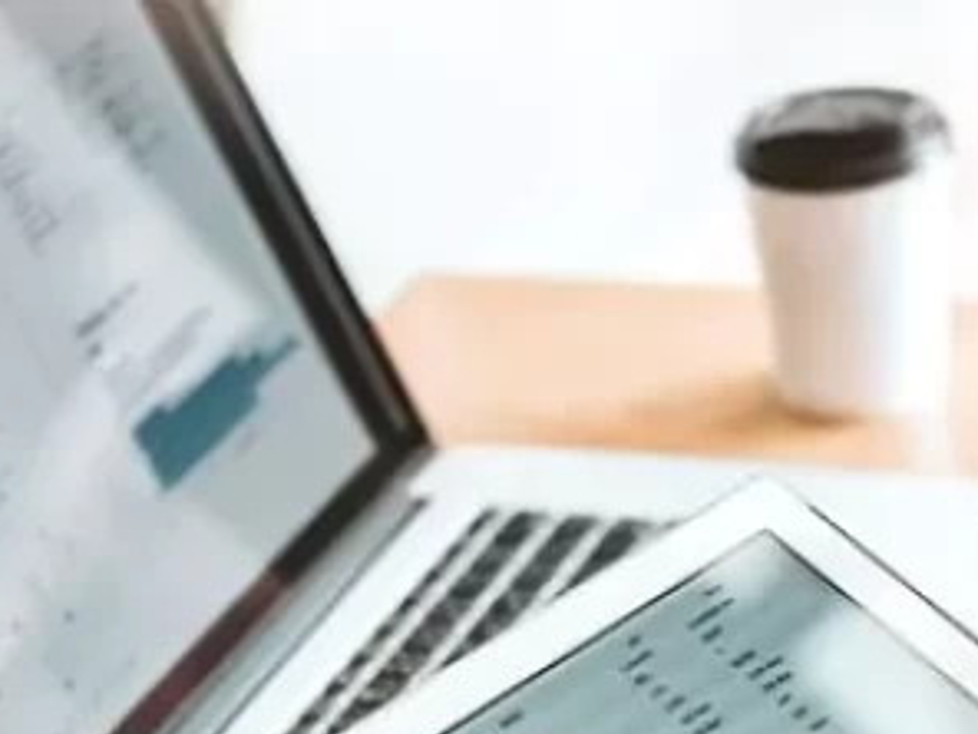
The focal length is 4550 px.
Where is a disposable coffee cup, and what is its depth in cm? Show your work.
Pixel: (854, 249)
Edge pixels: (837, 90), (873, 414)
Size in pixels = √((873 - 837)² + (414 - 90)²) = 326 px
Actual size ≈ 11.4 cm
Distance = focal length · actual size / size in pixels = 4550 · 11.4 / 326 = 159.1 cm
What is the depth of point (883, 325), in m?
1.602
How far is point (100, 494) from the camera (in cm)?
150.4
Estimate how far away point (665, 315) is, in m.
1.732
